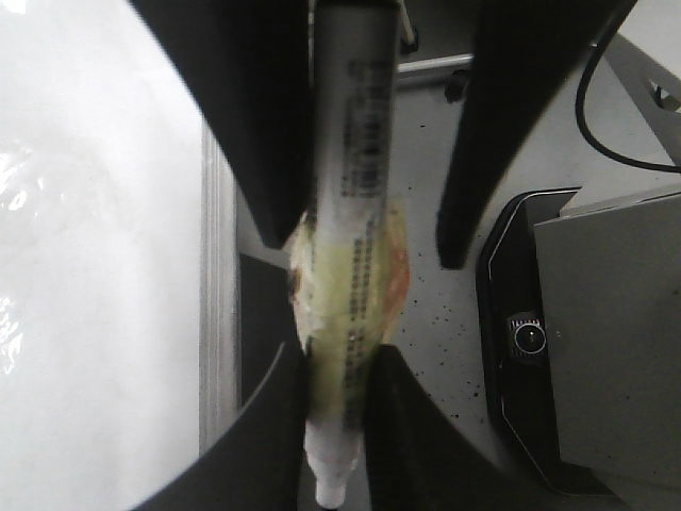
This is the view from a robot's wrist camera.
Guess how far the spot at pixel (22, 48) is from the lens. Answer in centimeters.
24.0 cm
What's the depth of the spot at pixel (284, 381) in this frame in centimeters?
9.3 cm
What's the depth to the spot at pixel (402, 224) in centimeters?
11.7 cm
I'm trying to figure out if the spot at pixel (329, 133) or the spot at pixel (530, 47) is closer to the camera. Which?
the spot at pixel (530, 47)
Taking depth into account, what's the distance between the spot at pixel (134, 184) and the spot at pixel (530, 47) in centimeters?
23.1 cm
